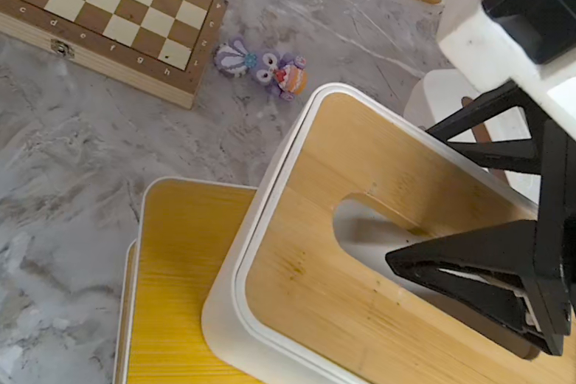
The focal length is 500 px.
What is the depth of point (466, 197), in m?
0.237
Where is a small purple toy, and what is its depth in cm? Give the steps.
Pixel: (276, 68)
Edges: (214, 54), (306, 82)
Span in pixels = √((306 − 214)² + (82 − 54)²) = 96 px
True span ≈ 9.7 cm
Depth = focal length × true span ÷ span in pixels = 500 × 9.7 ÷ 96 = 50.5 cm
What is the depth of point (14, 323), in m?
0.360
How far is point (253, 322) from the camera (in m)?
0.171
